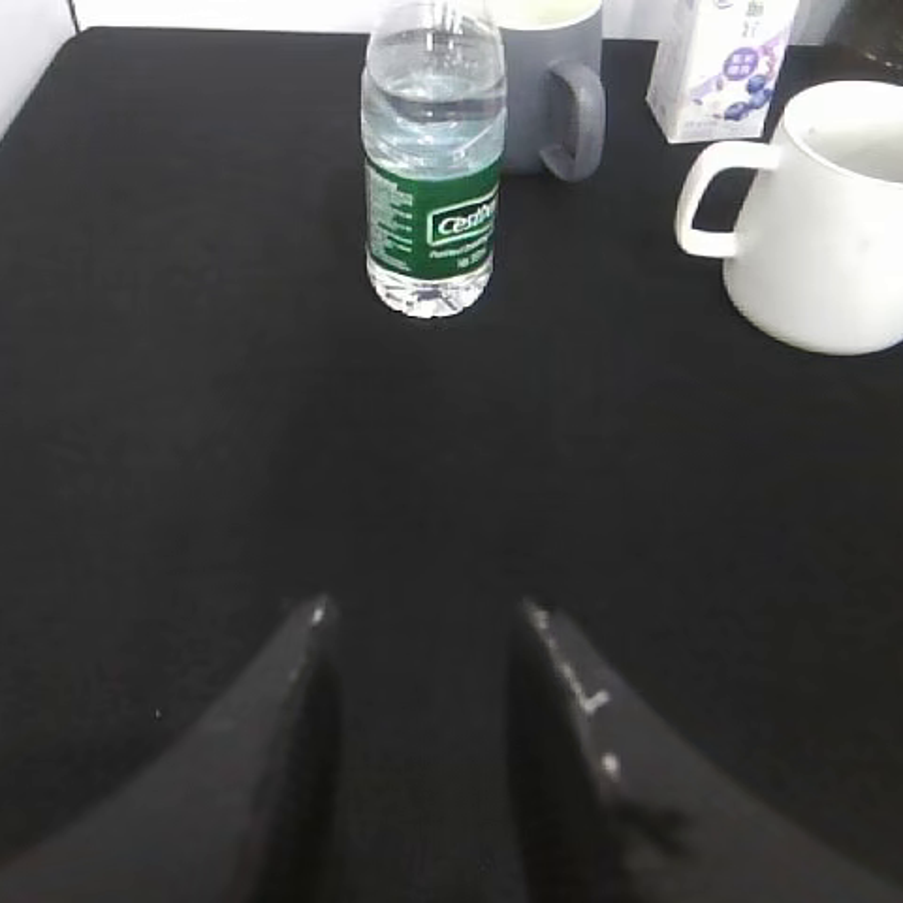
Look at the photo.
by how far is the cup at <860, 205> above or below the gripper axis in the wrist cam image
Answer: Up by 0.9 in
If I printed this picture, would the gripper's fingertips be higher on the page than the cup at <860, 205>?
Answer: No
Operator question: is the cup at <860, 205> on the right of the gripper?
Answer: Yes
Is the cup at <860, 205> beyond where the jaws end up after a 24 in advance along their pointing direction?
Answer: No
